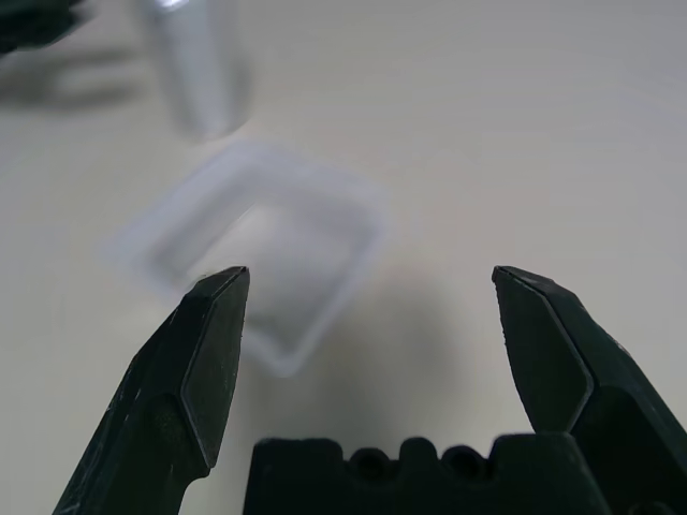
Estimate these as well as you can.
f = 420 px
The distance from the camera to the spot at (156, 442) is 7.4 centimetres.
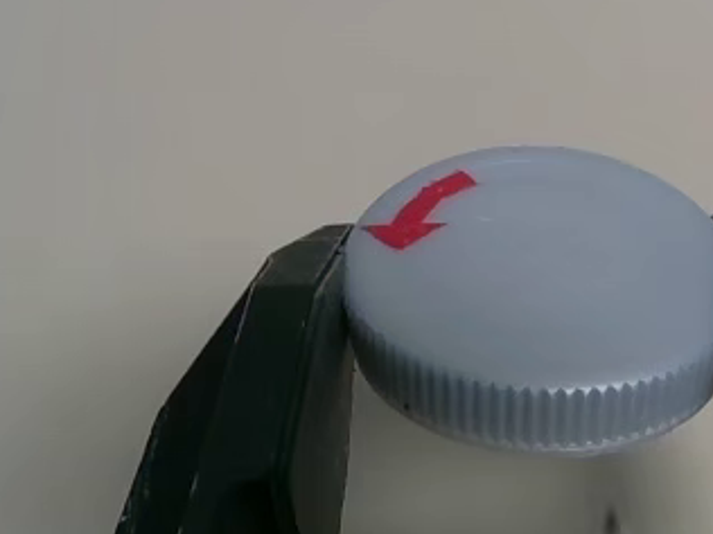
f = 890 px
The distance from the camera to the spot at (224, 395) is 8.7 centimetres.
